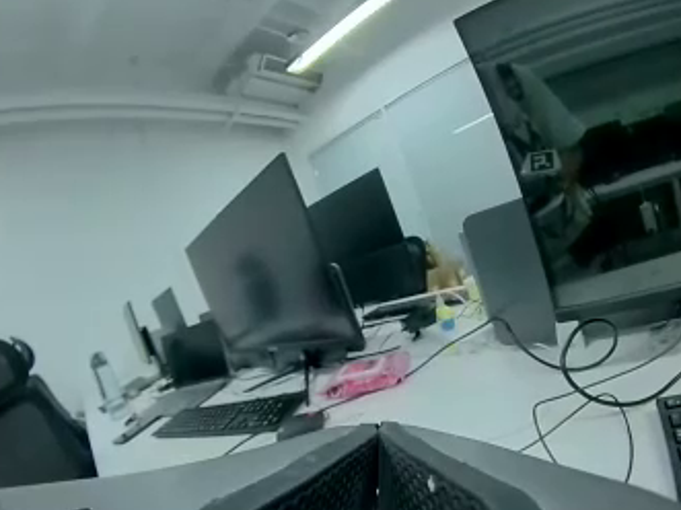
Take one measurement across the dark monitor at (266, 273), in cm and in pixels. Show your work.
True span ≈ 36.2 cm
Endpoints: (232, 200), (302, 351)
Span in pixels = √((302 − 232)² + (351 − 200)²) = 166 px
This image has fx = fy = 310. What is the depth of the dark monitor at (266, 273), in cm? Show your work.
Depth = focal length × true span / span in pixels = 310 × 36.2 / 166 = 67.6 cm
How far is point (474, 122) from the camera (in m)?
2.528
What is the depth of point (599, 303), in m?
0.296
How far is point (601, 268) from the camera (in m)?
0.288
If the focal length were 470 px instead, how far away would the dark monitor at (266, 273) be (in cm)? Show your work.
Depth = focal length × true span / span in pixels = 470 × 36.2 / 166 = 102.5 cm
